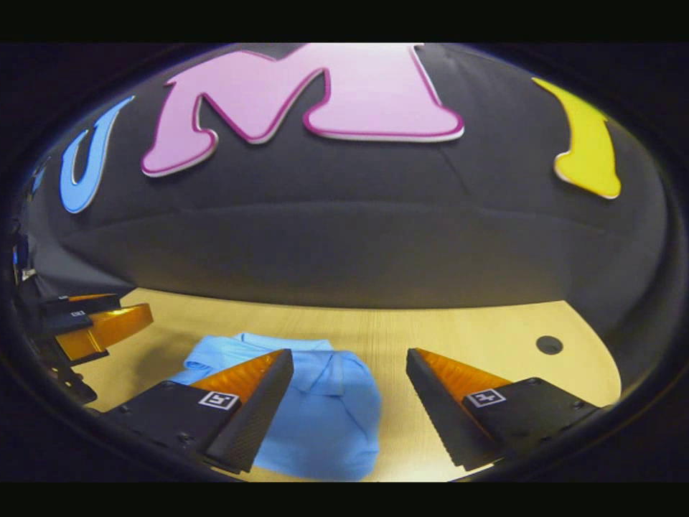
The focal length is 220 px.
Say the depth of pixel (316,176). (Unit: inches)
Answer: Pixel (316,176) sits about 8.4 in away.
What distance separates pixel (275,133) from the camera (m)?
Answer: I'd say 0.172 m.
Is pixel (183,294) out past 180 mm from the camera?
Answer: yes
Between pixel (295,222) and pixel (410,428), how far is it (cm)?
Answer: Approximately 31.1 cm.
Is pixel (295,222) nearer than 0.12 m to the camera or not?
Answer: no
